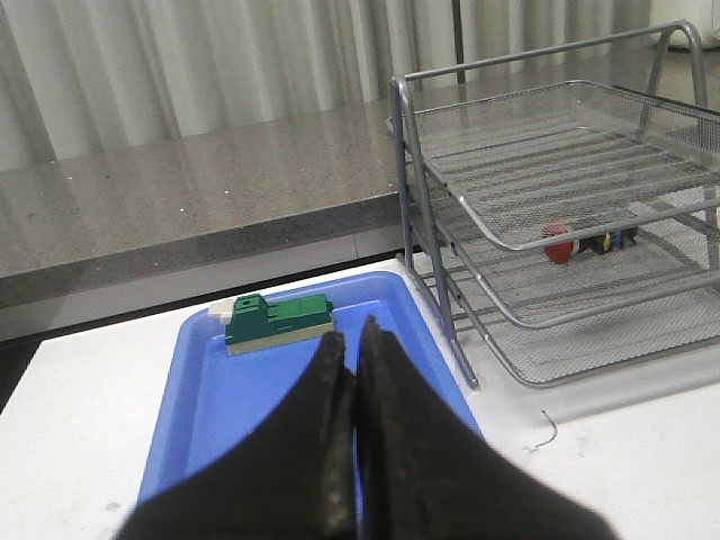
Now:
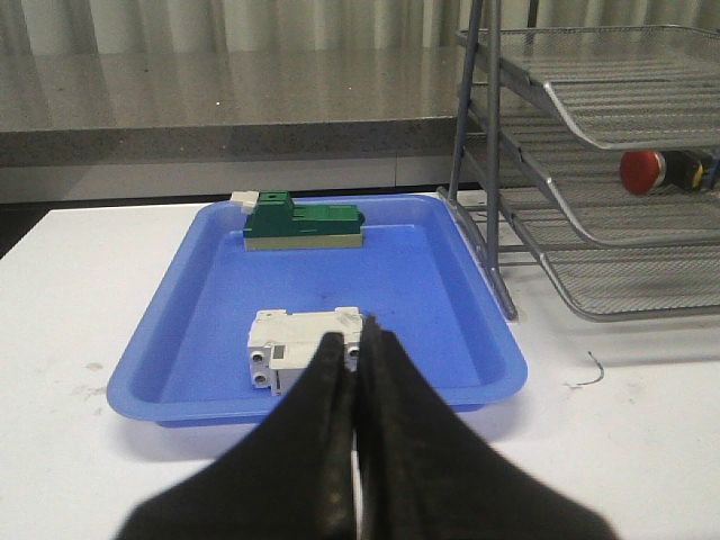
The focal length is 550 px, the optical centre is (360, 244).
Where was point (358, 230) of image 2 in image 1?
[329, 318]
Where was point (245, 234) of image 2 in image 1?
[227, 341]
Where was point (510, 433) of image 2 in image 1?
hidden
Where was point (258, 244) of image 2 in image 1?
[240, 348]
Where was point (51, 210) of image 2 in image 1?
[42, 342]
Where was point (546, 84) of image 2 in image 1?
[460, 198]
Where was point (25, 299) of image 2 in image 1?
[37, 445]
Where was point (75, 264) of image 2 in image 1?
[76, 399]
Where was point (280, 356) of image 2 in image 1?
hidden
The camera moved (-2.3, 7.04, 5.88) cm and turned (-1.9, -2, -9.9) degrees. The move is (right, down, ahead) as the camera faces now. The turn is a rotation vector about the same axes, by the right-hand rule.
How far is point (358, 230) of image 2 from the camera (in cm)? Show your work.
In image 1: (329, 318)
Lens distortion: small
Corrected for the turn = (329, 318) rotated by (1.9, 2, 9.9) degrees = (338, 295)
Disparity in y = 295 − 230 = 65 px
Pixels from centre = 295 − 244 = 51 px
Depth = (focal length × move down − pixels from centre × move ahead) ÷ disparity = (550 × 7.04 − 51 × 5.88) ÷ 65 = (3872 − 299.88) ÷ 65 = 3572.12 ÷ 65 = 55.0 cm
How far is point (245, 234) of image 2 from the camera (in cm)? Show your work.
In image 1: (227, 341)
Lens distortion: small
Corrected for the turn = (227, 341) rotated by (1.9, 2, 9.9) degrees = (235, 299)
Disparity in y = 299 − 234 = 65 px
Pixels from centre = 299 − 244 = 55 px
Depth = (focal length × move down − pixels from centre × move ahead) ÷ disparity = (550 × 7.04 − 55 × 5.88) ÷ 65 = (3872 − 323.4) ÷ 65 = 3548.6 ÷ 65 = 54.6 cm
